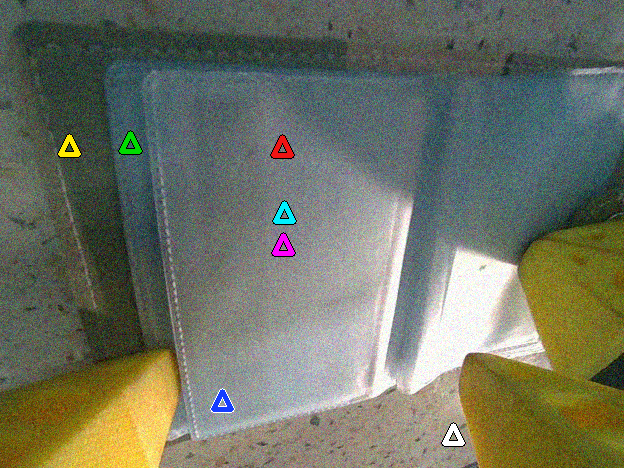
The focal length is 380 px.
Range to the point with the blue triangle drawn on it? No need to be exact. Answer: Maybe 10cm.
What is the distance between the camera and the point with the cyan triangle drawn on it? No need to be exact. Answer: Maybe 8cm.
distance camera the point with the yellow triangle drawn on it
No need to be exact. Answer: It's about 7cm away.
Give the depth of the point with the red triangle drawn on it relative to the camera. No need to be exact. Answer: Maybe 8cm.
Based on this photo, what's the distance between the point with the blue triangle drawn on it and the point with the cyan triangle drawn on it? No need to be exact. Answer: Estimated: 5cm.
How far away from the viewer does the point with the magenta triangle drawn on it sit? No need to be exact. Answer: Its depth is about 9cm.
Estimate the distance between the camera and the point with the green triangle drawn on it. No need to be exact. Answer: Close to 7cm.
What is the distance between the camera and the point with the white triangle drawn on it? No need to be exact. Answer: 16cm.
